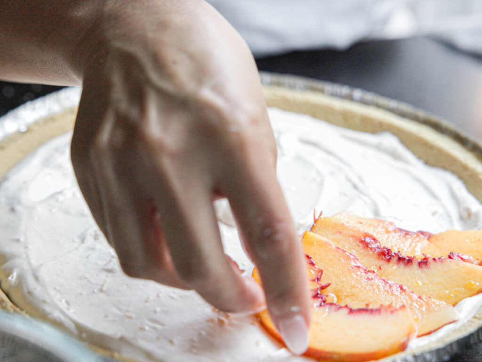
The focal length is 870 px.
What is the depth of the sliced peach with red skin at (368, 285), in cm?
34.9
